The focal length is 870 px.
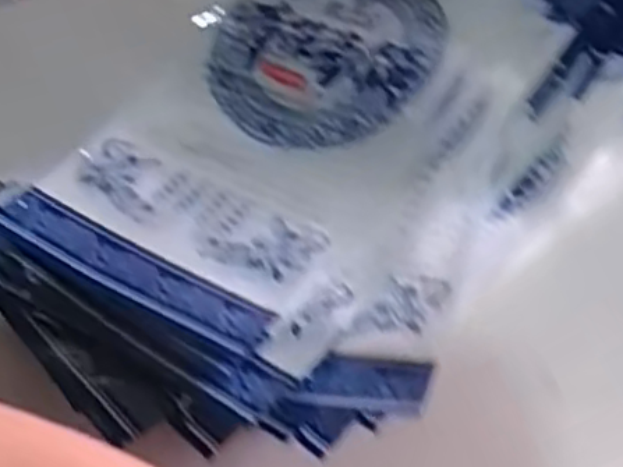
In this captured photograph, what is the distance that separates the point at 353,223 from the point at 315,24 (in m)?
0.12

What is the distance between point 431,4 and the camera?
0.46m

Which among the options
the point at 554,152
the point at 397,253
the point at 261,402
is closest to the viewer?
the point at 261,402

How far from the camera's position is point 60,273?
390 millimetres

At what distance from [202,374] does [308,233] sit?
0.279 ft

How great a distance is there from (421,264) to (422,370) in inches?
2.24

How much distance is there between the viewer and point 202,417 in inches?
14.33

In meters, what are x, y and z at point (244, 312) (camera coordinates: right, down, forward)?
(-0.027, 0.033, 0.366)

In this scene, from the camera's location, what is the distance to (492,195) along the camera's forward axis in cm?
41.4

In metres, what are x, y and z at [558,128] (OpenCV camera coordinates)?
(0.126, -0.053, 0.439)

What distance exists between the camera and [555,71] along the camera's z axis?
43.4 centimetres

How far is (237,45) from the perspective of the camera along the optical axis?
1.497 ft

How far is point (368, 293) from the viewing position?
380 mm

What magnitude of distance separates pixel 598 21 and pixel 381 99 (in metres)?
0.12

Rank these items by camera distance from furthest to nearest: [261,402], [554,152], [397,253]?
1. [554,152]
2. [397,253]
3. [261,402]

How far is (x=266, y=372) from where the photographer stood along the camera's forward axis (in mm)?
349

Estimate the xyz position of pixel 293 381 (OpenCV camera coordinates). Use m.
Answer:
(-0.007, 0.059, 0.349)

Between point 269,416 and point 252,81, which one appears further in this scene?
point 252,81

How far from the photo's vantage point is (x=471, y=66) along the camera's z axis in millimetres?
424

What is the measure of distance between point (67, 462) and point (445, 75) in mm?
248

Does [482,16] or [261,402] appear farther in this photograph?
[482,16]

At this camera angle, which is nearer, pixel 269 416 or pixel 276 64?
pixel 269 416

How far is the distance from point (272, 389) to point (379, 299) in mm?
66
